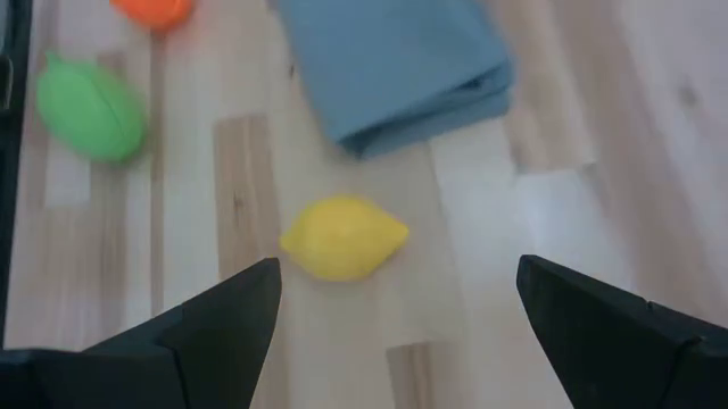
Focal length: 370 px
Q: How far must the end effector travel sideways and vertically to aim directly at the bright green toy?
1. 16.7 cm right, 3.6 cm up
2. 16.7 cm right, 3.6 cm down
3. 16.7 cm left, 3.6 cm down
4. 16.7 cm left, 3.6 cm up
A: 4. 16.7 cm left, 3.6 cm up
Q: If the end effector should aim straight at the grey cloth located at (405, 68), what in-plane move is needed?
1. 1.1 cm right, 5.5 cm up
2. 1.1 cm right, 5.5 cm down
A: 1. 1.1 cm right, 5.5 cm up
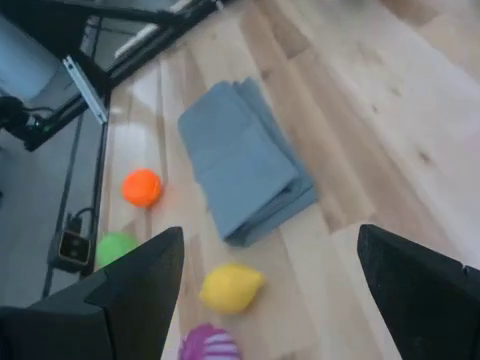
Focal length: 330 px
Q: How far must the end effector travel sideways and vertically to aim directly at the yellow lemon?
1. 1.8 cm left, 12.6 cm up
2. 1.8 cm left, 12.6 cm down
A: 2. 1.8 cm left, 12.6 cm down
